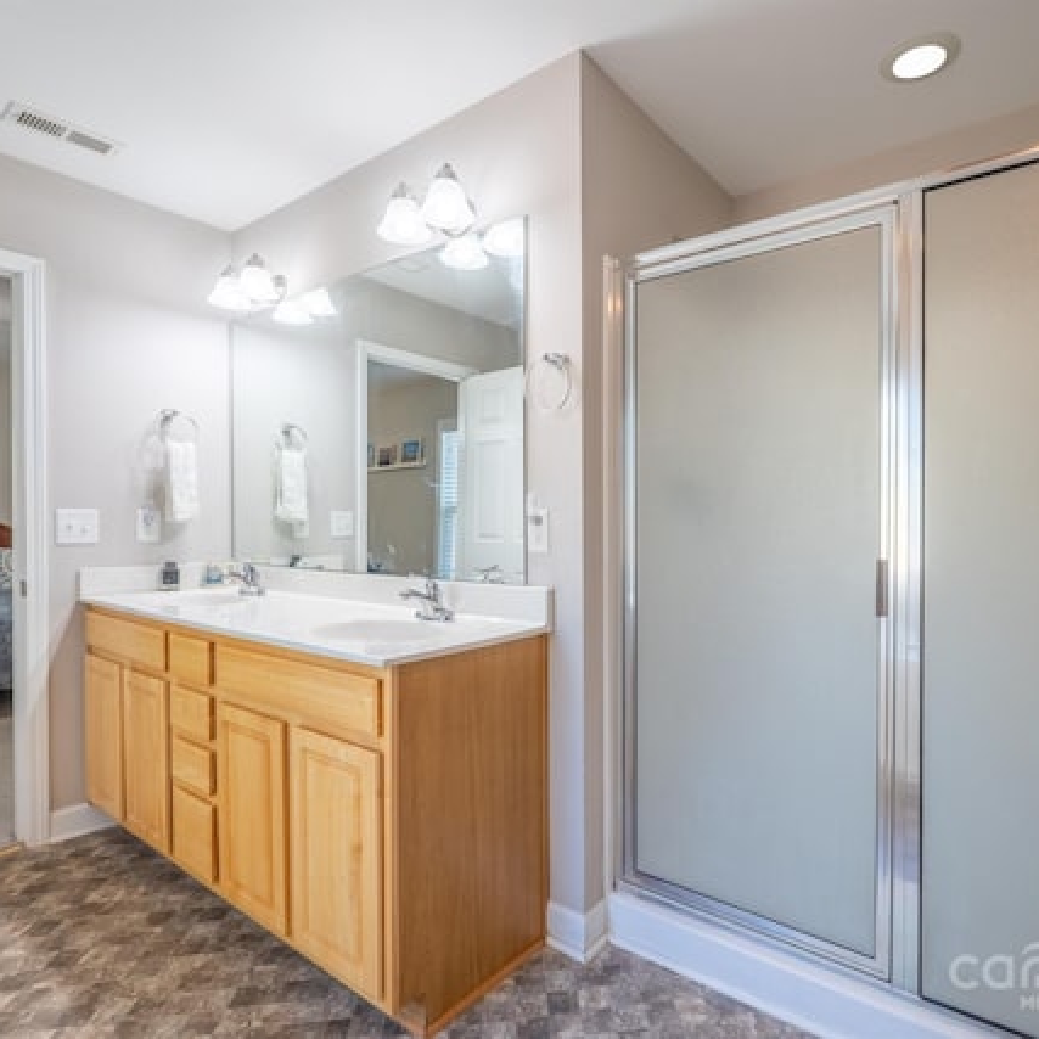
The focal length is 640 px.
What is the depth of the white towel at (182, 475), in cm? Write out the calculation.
Edges: (180, 439), (183, 523)
Physical span ≈ 34.1 cm
Span in the image = √((183 − 180)² + (523 − 439)²) = 84 px
Depth = focal length × physical span ÷ span in the image = 640 × 34.1 ÷ 84 = 259.8 cm
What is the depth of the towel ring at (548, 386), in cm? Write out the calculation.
Edges: (550, 351), (550, 413)
Physical span ≈ 17.5 cm
Span in the image = 413 − 351 = 62 px
Depth = focal length × physical span ÷ span in the image = 640 × 17.5 ÷ 62 = 180.6 cm
